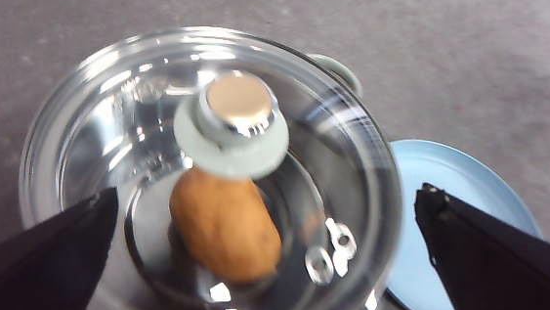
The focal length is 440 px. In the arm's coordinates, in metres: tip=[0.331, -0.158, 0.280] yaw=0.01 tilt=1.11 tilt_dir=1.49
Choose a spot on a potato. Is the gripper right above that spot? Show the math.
Potato: at (224, 222)
Going straight down, the gripper lands: below the image
Error right in the image ≈ -0.001 m
Error up in the image ≈ 0.080 m
Image right, in the arm's axes = (cos(yaw), sin(yaw)) = (cos(0.01), sin(0.01)) = (1.000, 0.010)
Image up, in the arm's axes = (-sin(yaw), cos(yaw)) = (-0.010, 1.000)
Move = error right × image right + error up × image up = -0.001 × (1.000, 0.010) + 0.080 × (-0.010, 1.000) = (-0.002, 0.080) m
New position = tip + move = (0.331, -0.158) + (-0.002, 0.080) = (0.329, -0.078) m
Distance to move = √((-0.002)² + 0.080²) = 0.080 m
Lined up (within 0.02 m)? 0.080 ≥ 0.02, so no
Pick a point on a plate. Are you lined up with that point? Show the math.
Plate: at (436, 163)
Going straight down, the gripper lands: below the image
Error right in the image ≈ 0.239 m
Error up in the image ≈ 0.226 m
Image right, in the arm's axes = (cos(yaw), sin(yaw)) = (cos(0.01), sin(0.01)) = (1.000, 0.010)
Image up, in the arm's axes = (-sin(yaw), cos(yaw)) = (-0.010, 1.000)
Move = error right × image right + error up × image up = 0.239 × (1.000, 0.010) + 0.226 × (-0.010, 1.000) = (0.237, 0.228) m
New position = tip + move = (0.331, -0.158) + (0.237, 0.228) = (0.568, 0.070) m
Distance to move = √(0.237² + 0.228²) = 0.329 m
Lined up (within 0.02 m)? 0.329 ≥ 0.02, so no
